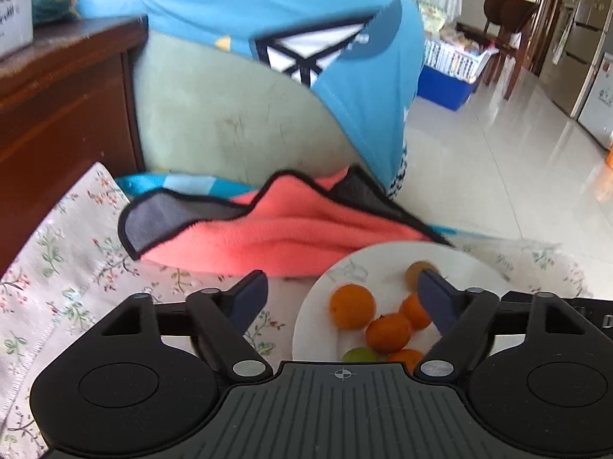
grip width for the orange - 34 mm
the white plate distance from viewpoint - 266 mm
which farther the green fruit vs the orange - The orange
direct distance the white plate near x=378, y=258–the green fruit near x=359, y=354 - 97 mm
